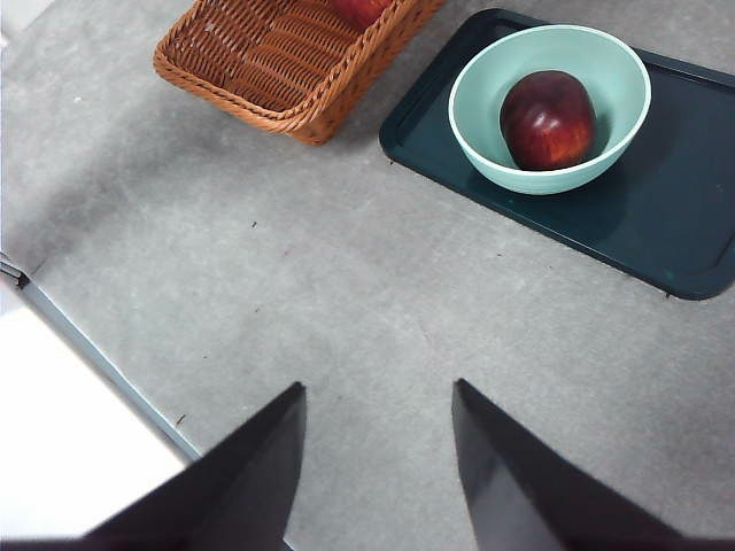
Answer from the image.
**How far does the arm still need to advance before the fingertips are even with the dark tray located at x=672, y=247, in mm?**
201

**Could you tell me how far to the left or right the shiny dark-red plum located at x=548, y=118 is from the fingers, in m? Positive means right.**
+0.104

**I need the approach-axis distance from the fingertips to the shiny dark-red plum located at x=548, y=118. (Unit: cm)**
22.6

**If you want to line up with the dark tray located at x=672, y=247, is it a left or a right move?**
right

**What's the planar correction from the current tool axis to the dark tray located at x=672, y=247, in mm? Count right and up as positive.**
[+182, -29]

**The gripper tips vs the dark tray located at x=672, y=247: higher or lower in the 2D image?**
lower

